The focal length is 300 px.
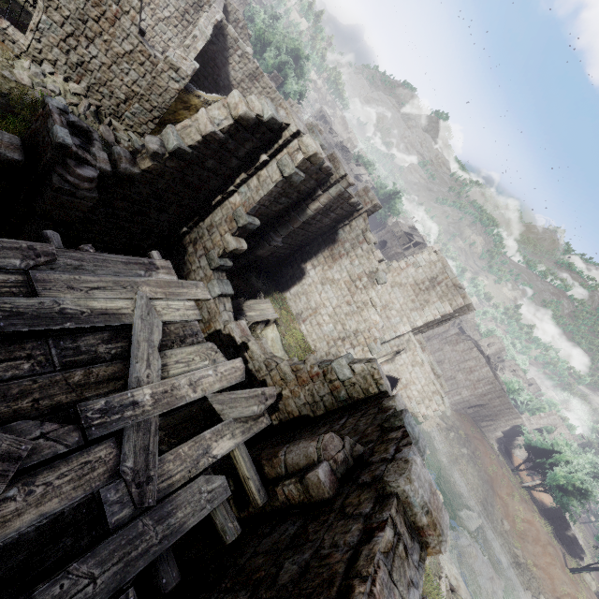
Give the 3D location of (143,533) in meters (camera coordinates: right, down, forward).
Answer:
(-1.44, 2.16, 2.77)

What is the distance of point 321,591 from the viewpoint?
2.37m

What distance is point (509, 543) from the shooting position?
3581 cm

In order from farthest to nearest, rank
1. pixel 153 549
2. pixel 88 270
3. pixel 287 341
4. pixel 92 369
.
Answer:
pixel 287 341 > pixel 88 270 > pixel 92 369 > pixel 153 549

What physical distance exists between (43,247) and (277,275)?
17834mm

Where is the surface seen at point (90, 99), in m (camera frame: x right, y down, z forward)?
(-10.42, -9.95, 14.91)

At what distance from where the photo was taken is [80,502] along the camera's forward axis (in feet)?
8.47

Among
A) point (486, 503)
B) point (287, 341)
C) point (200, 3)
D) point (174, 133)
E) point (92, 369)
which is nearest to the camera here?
point (92, 369)

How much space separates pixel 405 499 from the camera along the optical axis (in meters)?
3.21

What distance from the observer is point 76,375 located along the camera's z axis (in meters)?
3.08

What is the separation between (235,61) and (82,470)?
27.5 meters

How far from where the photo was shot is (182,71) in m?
14.3

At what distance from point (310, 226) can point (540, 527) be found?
163ft

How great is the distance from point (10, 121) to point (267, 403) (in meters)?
14.1

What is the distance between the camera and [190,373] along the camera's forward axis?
408 centimetres

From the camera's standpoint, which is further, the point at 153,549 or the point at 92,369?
the point at 92,369

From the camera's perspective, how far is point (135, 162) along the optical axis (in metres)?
8.81

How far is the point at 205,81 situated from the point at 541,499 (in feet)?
264

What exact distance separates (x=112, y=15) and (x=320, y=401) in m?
18.1

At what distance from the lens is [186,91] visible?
15.2 meters

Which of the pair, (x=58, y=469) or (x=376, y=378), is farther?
(x=376, y=378)

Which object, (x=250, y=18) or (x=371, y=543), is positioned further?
(x=250, y=18)

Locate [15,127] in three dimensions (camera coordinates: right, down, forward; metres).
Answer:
(-10.22, -6.18, 10.77)
